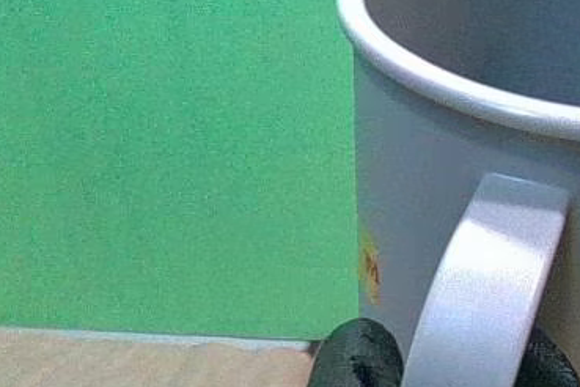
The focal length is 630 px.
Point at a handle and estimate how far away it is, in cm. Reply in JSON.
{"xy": [480, 312], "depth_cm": 6.7}
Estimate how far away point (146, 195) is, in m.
0.360
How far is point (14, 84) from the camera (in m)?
0.347
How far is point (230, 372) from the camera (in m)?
0.396
